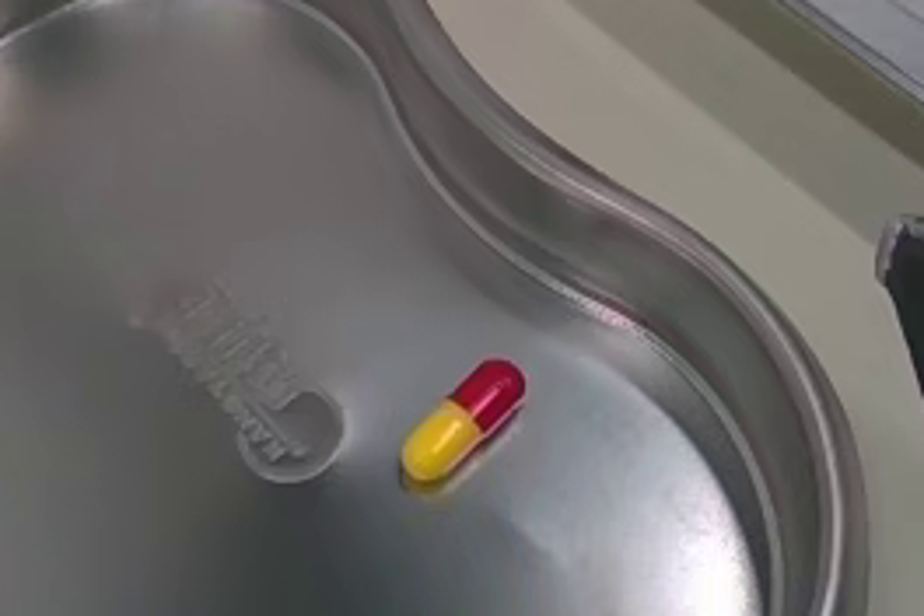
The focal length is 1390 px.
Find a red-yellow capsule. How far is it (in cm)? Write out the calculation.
Location: (484, 400)
Opposite edges: (407, 477), (516, 368)
Span in pixels = sqrt((516 - 407)^2 + (477 - 368)^2) = 154 px
True span: about 2.1 cm
Depth = focal length * true span / span in pixels = 1390 * 2.1 / 154 = 19.0 cm
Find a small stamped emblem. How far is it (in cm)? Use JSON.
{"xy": [281, 418], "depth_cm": 19.9}
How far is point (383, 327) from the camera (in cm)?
20.5
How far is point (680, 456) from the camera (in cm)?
18.5
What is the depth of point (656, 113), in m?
0.222
